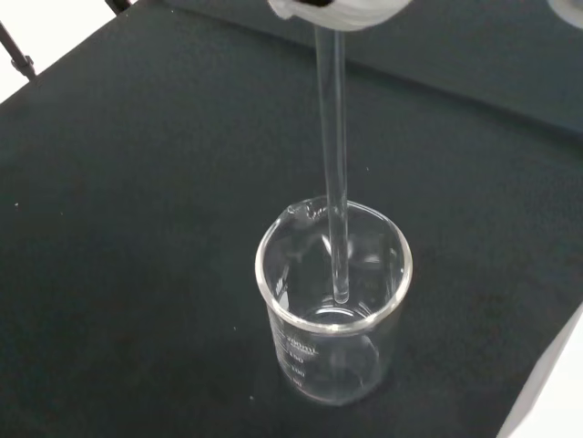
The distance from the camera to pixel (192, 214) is 38 cm.
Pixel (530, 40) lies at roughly 47 cm from the camera.
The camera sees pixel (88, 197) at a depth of 40 cm.
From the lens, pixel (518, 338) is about 31 cm away.
